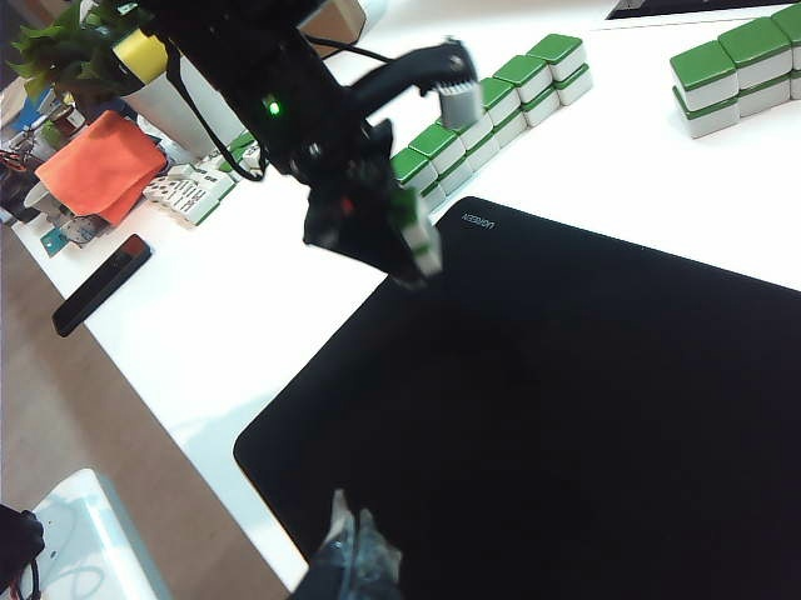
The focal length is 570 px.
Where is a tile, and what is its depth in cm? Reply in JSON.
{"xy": [422, 240], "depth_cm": 35.1}
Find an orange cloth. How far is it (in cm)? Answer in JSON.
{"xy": [99, 168], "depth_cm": 84.6}
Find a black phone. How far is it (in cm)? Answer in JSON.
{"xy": [102, 285], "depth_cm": 73.5}
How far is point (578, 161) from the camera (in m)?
0.459
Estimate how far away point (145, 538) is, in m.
1.502
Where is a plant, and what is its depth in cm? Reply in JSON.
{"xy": [70, 51], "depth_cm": 74.9}
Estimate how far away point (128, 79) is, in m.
0.797
